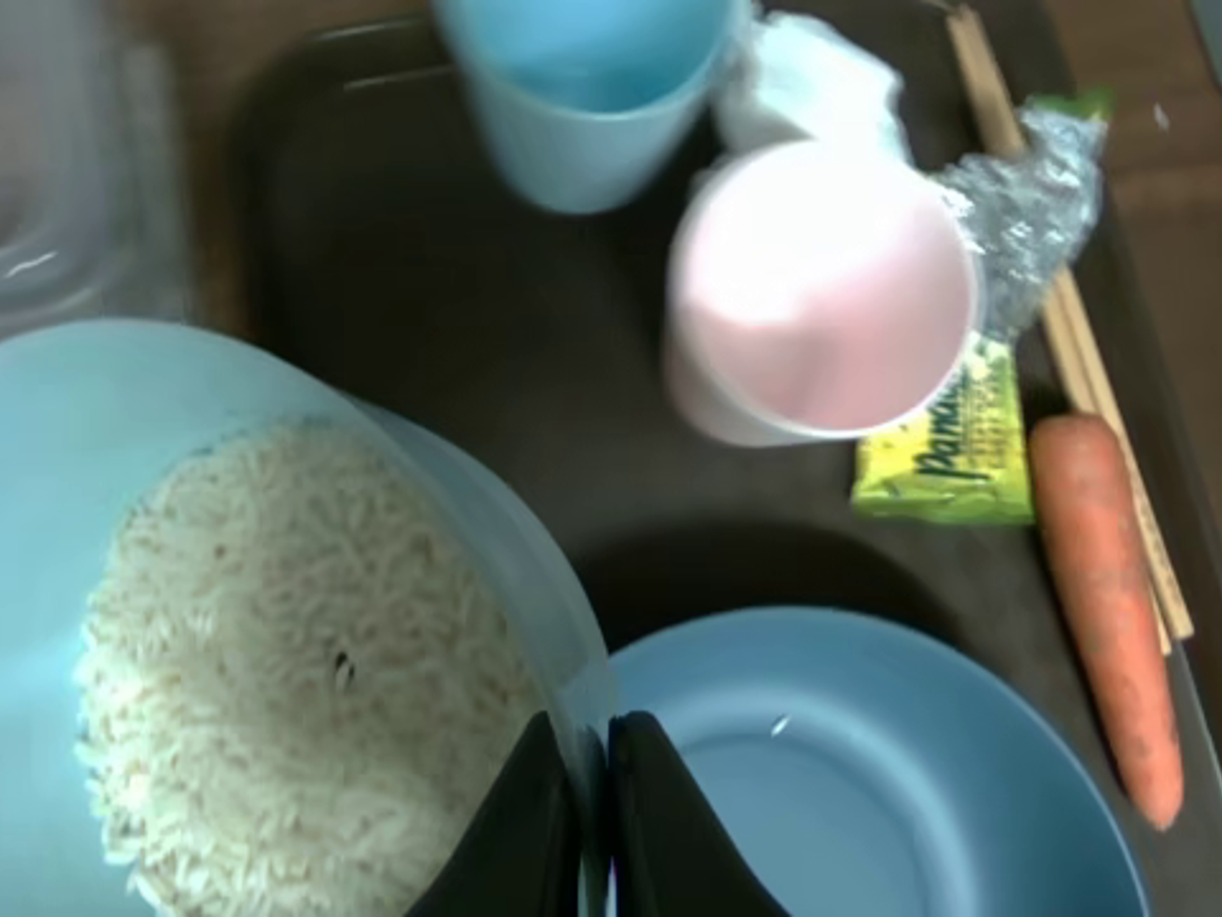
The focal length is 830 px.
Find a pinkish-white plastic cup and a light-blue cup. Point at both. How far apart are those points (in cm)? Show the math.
Pinkish-white plastic cup: at (838, 278), depth ≈ 23.0 cm
Light-blue cup: at (591, 72), depth ≈ 23.4 cm
Offset in the image plane ≈ 9.1 cm
Depth offset = 23.4 − 23.0 = 0.4 cm
Total distance = √(offset in the image plane² + depth offset²) = √(9.1² + 0.4²) = 9.1 cm
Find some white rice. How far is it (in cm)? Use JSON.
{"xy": [301, 676], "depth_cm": 12.6}
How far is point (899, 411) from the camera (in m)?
0.197
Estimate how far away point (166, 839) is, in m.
0.129
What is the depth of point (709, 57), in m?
0.209
